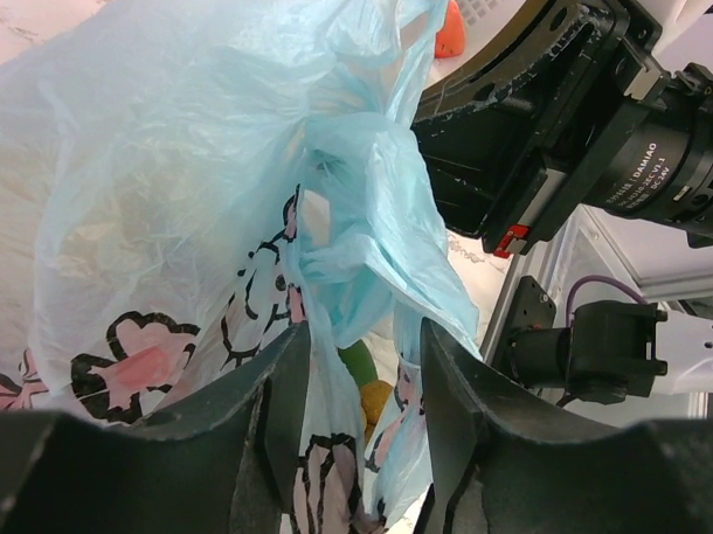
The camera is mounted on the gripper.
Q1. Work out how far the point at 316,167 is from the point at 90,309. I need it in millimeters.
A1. 86 mm.

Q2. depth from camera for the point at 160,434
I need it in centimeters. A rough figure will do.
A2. 6 cm.

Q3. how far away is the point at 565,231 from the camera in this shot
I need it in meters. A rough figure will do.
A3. 0.62 m.

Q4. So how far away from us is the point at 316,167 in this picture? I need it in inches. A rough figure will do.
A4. 7 in.

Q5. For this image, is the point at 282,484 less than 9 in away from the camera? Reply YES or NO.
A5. YES.

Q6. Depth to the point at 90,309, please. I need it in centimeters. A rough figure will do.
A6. 13 cm.

